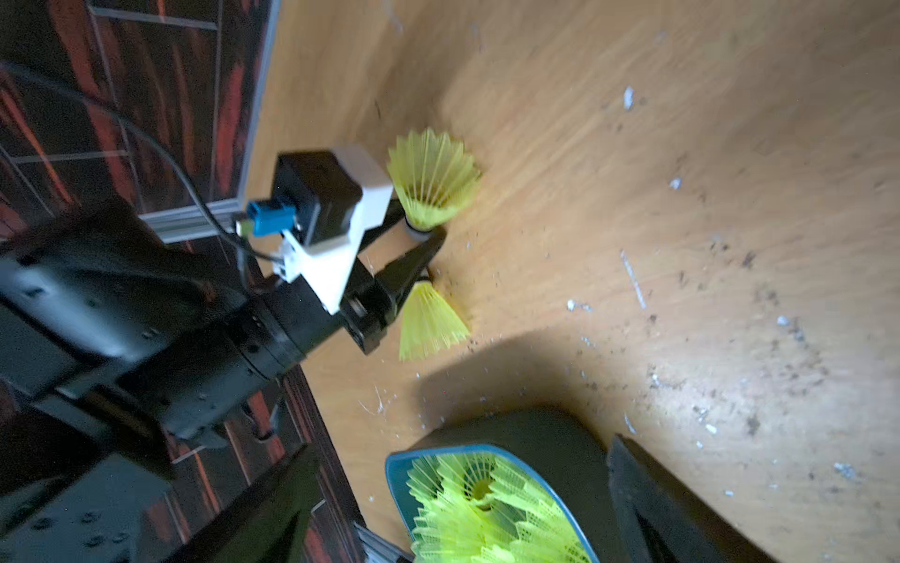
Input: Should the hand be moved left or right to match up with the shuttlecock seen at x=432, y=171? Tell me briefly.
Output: It's left for the shuttlecock seen at x=432, y=171.
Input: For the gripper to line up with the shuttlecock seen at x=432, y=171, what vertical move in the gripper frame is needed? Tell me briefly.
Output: Estimate: 50mm up.
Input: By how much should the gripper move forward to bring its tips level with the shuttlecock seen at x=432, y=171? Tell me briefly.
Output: About 189mm along the axis.
